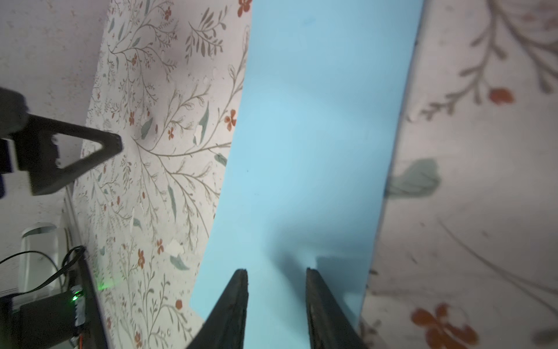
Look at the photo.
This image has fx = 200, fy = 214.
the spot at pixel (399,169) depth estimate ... 3.1 in.
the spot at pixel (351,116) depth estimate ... 3.6 in.
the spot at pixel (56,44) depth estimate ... 14.8 in.
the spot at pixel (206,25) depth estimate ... 6.6 in.
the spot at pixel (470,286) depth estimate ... 2.6 in.
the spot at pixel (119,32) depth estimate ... 12.0 in.
